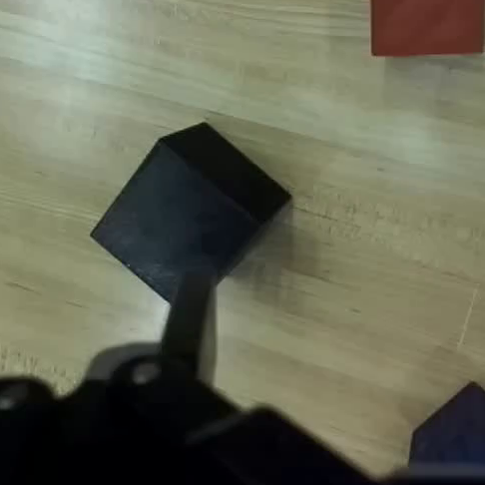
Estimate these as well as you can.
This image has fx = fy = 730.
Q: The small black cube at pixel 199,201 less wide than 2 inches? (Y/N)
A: N
